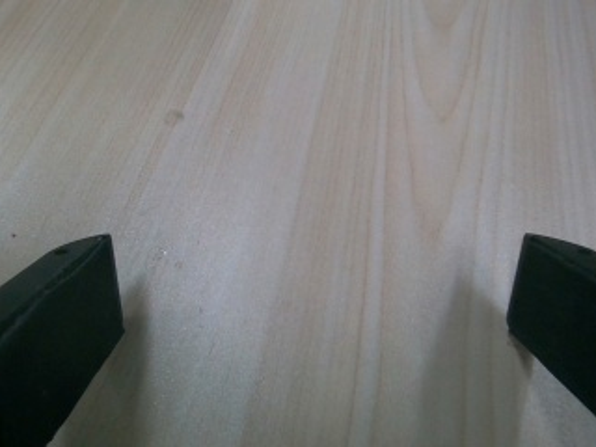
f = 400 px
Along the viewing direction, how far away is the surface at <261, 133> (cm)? About 12.1 cm.
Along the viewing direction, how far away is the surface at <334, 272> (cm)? I'd estimate 10.2 cm.
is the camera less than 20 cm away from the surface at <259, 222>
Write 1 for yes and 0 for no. 1
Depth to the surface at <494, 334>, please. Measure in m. That's 0.098 m.
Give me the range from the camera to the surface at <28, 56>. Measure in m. The camera is 0.130 m from the surface at <28, 56>.
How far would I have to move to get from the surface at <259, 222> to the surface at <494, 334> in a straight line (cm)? roughly 6.3 cm
